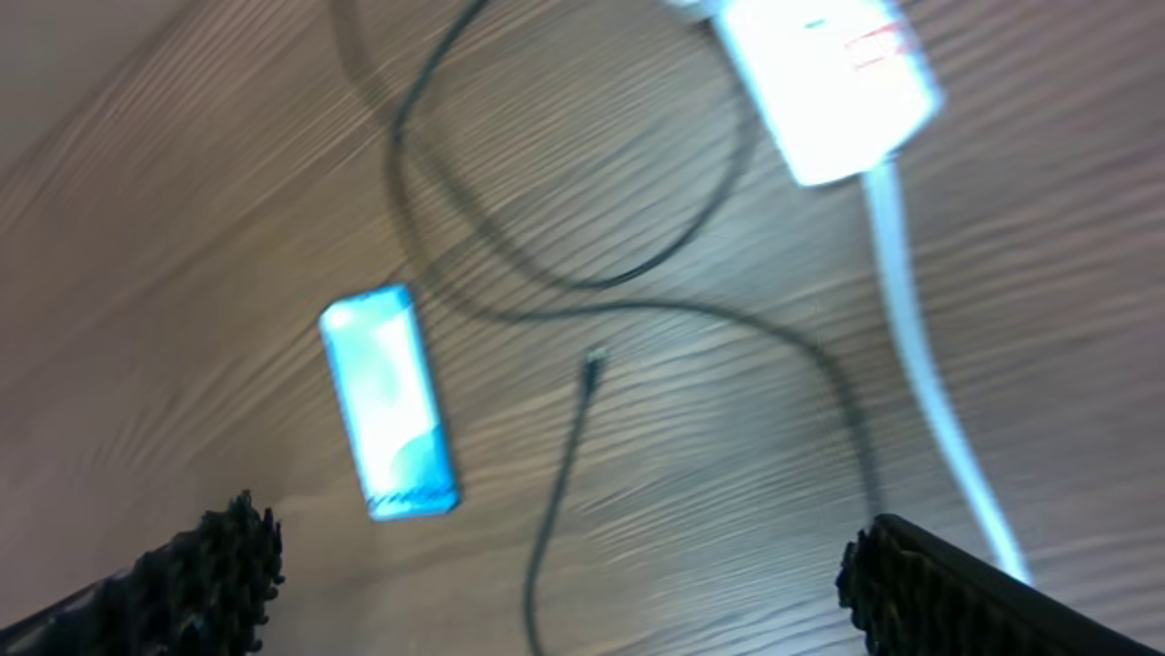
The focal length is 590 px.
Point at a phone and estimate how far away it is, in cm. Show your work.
Pixel: (370, 327)
Edges: (361, 295), (416, 514)
Size in the image = sqrt((416 - 361)**2 + (514 - 295)**2) = 226 px
Physical size ~ 15.8 cm
Depth = focal length * physical size / size in the image = 590 * 15.8 / 226 = 41.2 cm
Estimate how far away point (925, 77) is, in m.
0.29
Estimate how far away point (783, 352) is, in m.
0.33
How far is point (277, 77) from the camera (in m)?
0.42
